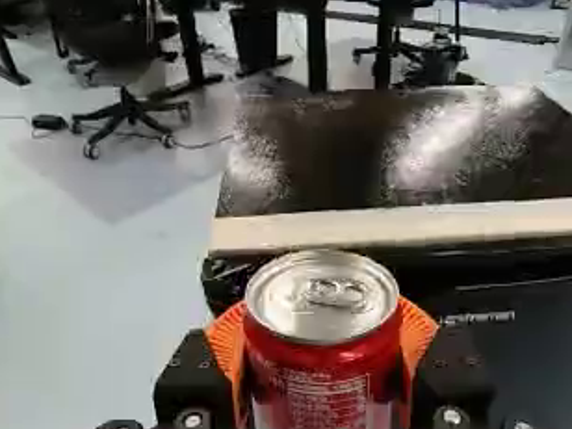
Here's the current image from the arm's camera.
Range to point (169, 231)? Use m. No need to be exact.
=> Around 1.8 m.
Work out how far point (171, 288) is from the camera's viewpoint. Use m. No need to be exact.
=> Around 1.5 m.
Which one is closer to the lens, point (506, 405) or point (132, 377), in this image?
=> Point (506, 405).
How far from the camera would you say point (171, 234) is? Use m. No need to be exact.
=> Around 1.8 m.
